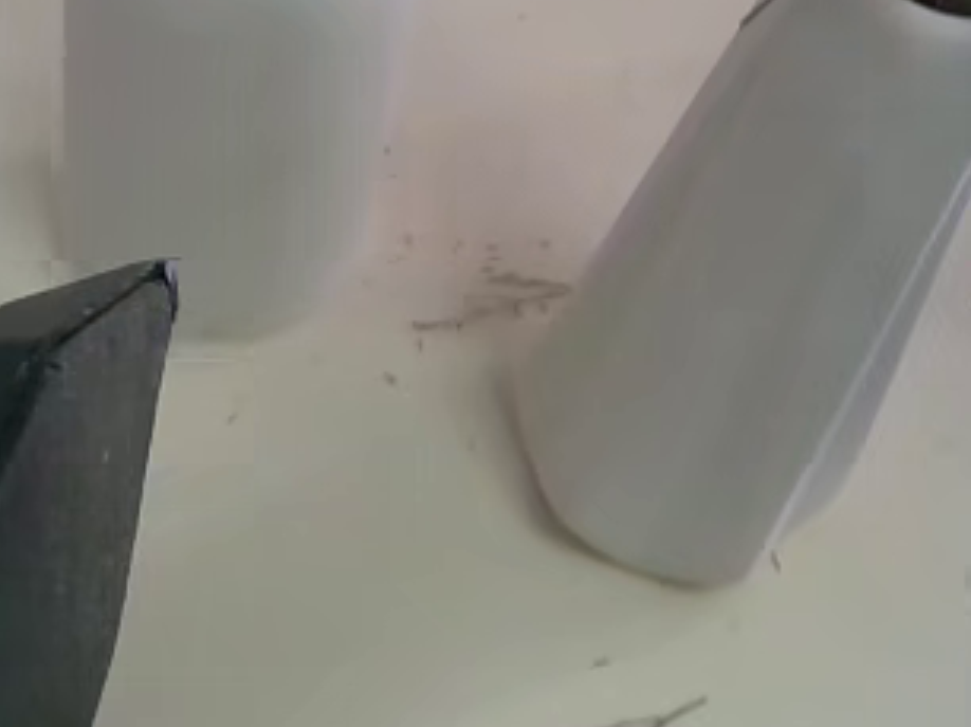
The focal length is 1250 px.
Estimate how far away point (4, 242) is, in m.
0.306
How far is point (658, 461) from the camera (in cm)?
25.7
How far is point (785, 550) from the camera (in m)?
0.293
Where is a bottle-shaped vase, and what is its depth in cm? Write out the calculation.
Pixel: (236, 4)
Endpoints: (65, 3), (407, 19)
Size in the image = sqrt((407 - 65)**2 + (19 - 3)**2) = 342 px
True size ~ 7.0 cm
Distance from the camera = focal length * true size / size in the image = 1250 * 7.0 / 342 = 25.6 cm
